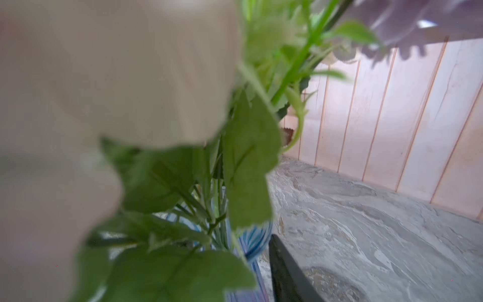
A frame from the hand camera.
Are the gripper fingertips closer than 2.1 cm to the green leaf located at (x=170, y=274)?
no
